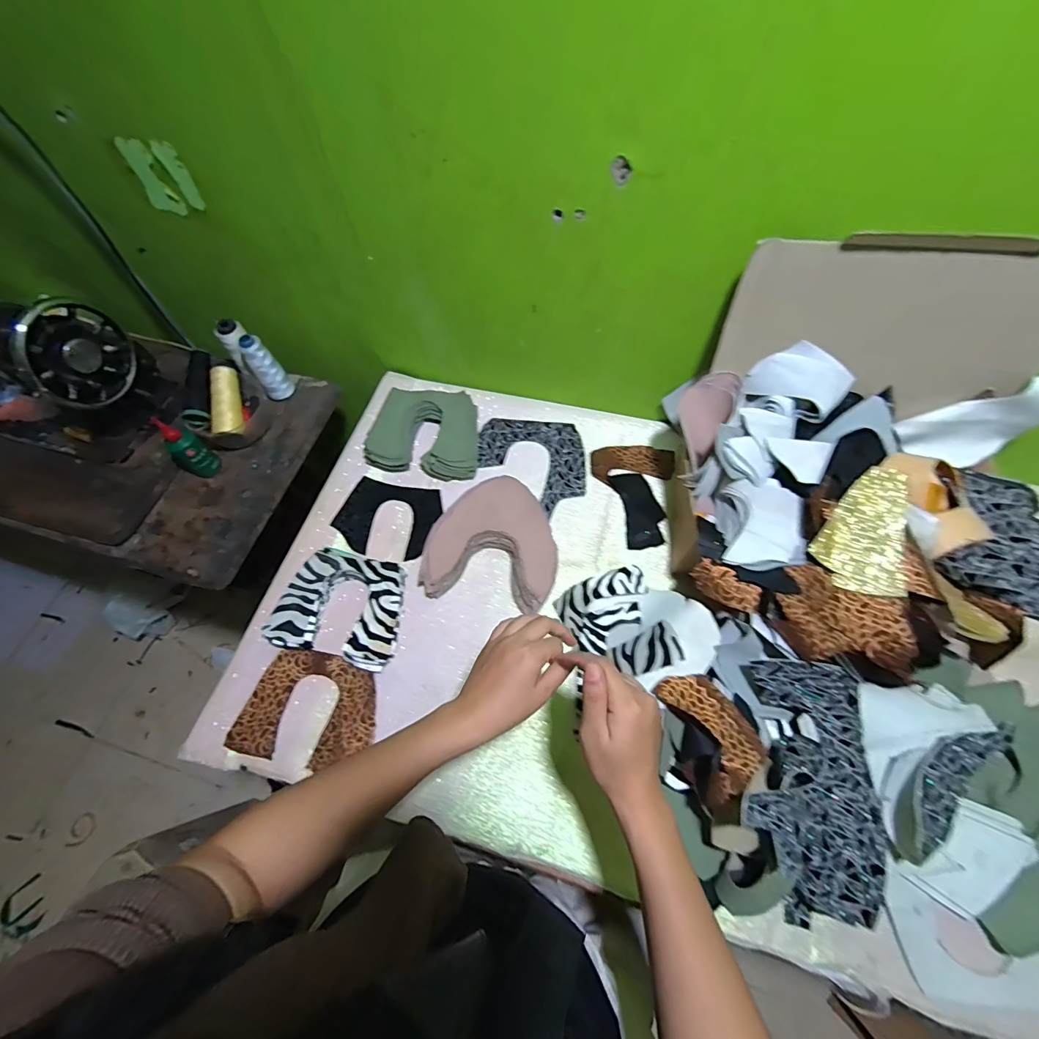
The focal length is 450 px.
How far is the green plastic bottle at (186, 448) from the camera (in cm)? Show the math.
Opposite edges: (152, 417), (213, 476)
Real size ≈ 12.8 cm
Size in pixels = √((213 - 152)² + (476 - 417)²) = 85 px
Distance from the camera = focal length × real size / size in pixels = 450 × 12.8 / 85 = 67.8 cm
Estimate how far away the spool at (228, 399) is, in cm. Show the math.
Opposite edges: (227, 365), (228, 434)
Real size ≈ 10.8 cm
Size in pixels = √((228 - 227)² + (434 - 365)²) = 69 px
Distance from the camera = focal length × real size / size in pixels = 450 × 10.8 / 69 = 70.4 cm
